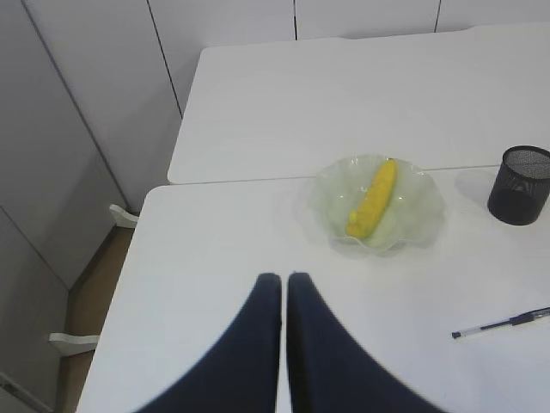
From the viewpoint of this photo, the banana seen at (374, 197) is 27.7 inches away.
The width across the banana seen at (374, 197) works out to 1.5 inches.
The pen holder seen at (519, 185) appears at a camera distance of 25.5 inches.
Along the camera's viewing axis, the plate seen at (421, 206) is 28.4 inches out.
